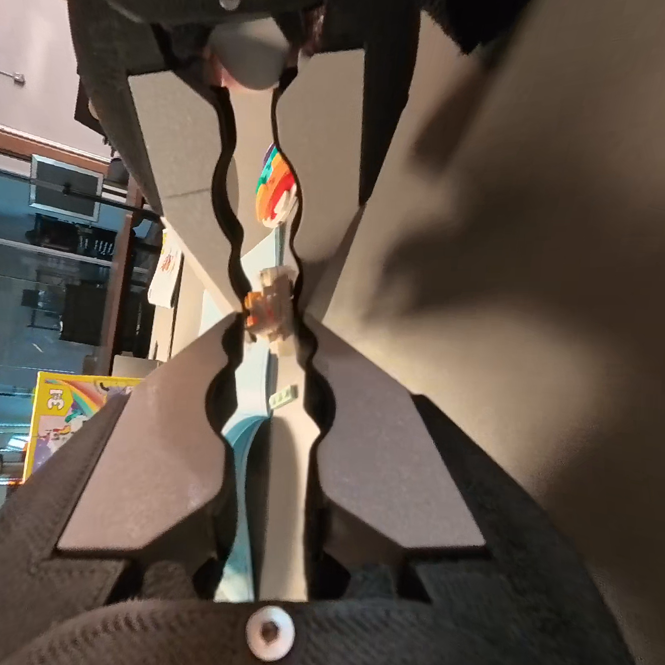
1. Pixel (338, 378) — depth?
10.2 centimetres
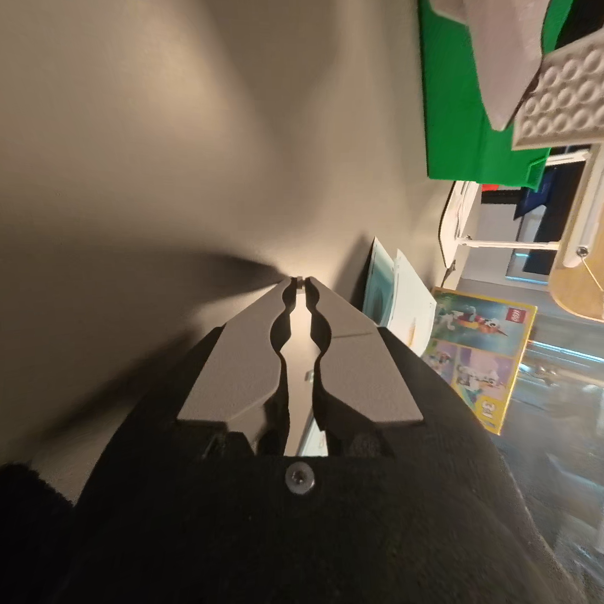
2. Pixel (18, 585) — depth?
7.2 centimetres
